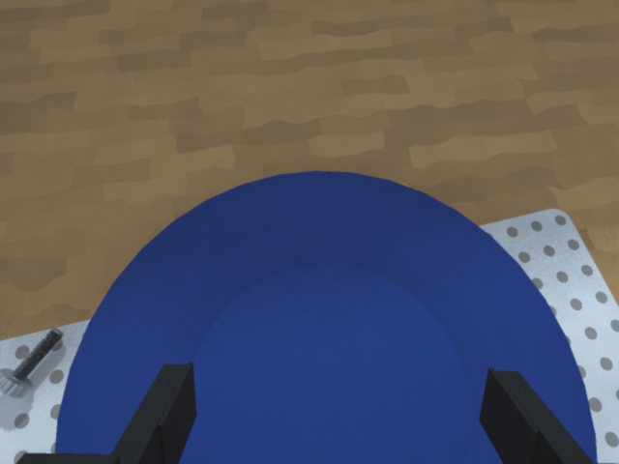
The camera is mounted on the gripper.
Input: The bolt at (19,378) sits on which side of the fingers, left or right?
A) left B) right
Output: A
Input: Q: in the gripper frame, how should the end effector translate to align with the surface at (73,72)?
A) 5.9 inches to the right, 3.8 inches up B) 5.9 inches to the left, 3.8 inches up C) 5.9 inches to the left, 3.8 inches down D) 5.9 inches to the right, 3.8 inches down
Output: B
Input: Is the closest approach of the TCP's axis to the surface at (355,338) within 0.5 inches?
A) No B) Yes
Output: A
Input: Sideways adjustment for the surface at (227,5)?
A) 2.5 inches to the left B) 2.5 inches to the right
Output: A
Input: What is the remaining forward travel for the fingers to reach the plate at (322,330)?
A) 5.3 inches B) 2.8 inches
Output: B
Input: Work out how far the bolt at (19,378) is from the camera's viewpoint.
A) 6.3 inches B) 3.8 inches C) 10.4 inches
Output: A
